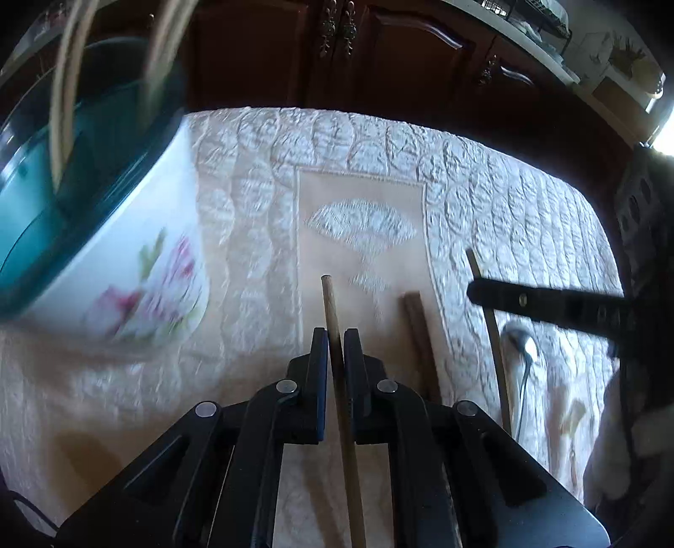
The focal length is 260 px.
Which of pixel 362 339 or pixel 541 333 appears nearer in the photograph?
pixel 362 339

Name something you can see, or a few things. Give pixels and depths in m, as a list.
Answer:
- floral cup (127,270): 0.055 m
- brown chopstick (331,312): 0.138 m

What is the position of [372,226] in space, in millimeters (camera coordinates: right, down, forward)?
(28, -36, 183)

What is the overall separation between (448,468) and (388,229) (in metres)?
0.158

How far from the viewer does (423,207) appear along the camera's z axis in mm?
192

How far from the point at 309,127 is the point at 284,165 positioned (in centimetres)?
3.5

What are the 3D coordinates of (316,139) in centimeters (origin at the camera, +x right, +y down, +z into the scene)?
(-1.2, -9.9, 17.1)

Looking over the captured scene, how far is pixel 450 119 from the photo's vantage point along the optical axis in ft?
1.998

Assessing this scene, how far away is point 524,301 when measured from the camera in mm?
111

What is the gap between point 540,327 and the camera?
181 mm

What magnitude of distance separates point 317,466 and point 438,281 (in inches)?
5.72

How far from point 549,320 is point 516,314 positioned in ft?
0.070

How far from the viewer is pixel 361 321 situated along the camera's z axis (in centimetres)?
15.4

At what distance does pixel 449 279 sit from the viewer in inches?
7.13

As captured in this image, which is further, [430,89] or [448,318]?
[430,89]

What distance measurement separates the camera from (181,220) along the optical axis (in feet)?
0.255

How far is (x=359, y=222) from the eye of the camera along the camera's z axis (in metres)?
0.183

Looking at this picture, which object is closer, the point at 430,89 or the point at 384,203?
the point at 384,203
